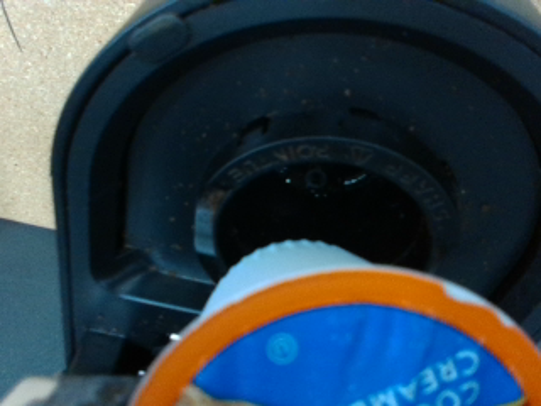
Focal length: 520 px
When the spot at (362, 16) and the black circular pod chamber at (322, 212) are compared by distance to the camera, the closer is the spot at (362, 16).
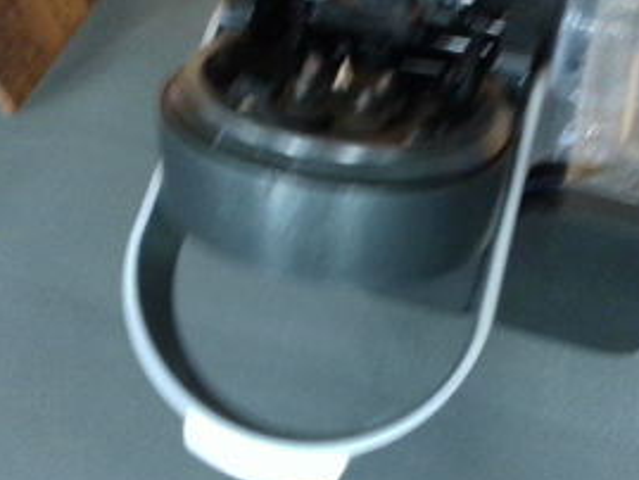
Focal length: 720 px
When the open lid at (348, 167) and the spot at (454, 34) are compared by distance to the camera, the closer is the open lid at (348, 167).
